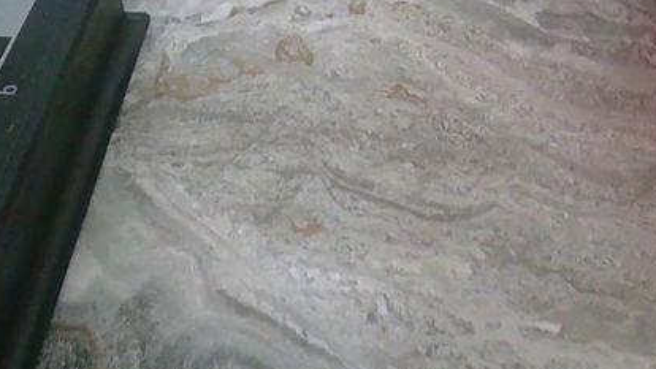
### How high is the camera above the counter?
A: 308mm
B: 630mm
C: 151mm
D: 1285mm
C: 151mm

